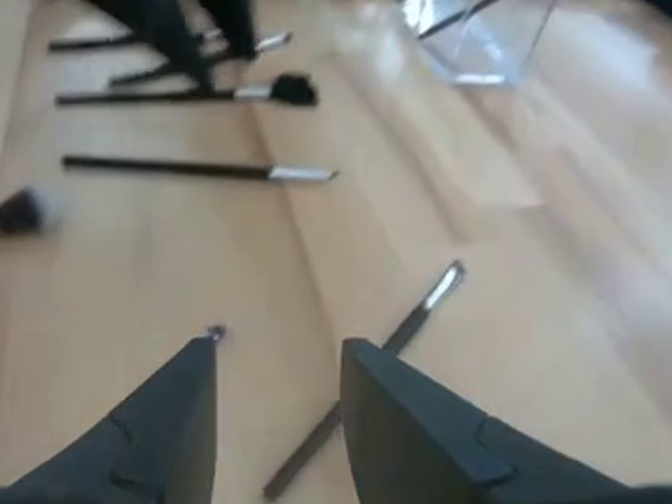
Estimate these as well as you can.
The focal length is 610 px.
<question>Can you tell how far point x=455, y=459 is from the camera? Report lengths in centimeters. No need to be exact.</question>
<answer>7 cm</answer>
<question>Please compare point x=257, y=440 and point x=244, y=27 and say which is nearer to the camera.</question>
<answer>point x=257, y=440</answer>
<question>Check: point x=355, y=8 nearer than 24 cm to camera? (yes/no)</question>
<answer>no</answer>
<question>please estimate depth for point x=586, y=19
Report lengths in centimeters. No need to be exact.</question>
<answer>54 cm</answer>
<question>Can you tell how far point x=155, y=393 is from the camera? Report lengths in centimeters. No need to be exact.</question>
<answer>8 cm</answer>
